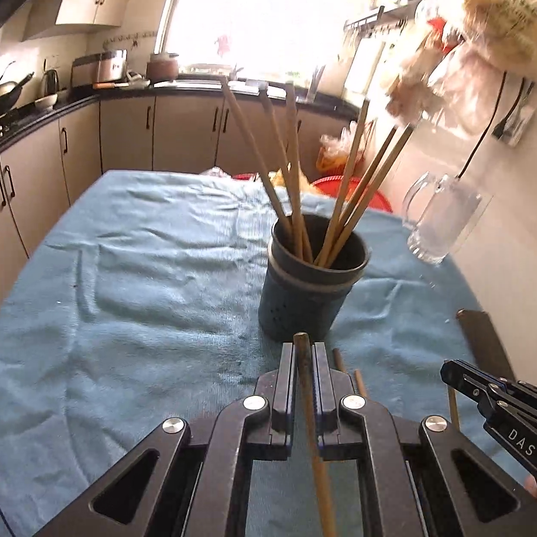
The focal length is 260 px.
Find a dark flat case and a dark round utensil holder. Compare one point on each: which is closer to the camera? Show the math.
Dark flat case: pixel (480, 335), depth ≈ 33.3 cm
Dark round utensil holder: pixel (306, 296), depth ≈ 20.0 cm
Comparison: 20.0 < 33.3
Closer to the camera: dark round utensil holder
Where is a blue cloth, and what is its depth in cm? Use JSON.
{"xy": [113, 296], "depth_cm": 21.9}
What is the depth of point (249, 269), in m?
0.30
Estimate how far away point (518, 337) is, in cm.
40.0
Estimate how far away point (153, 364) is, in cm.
19.3
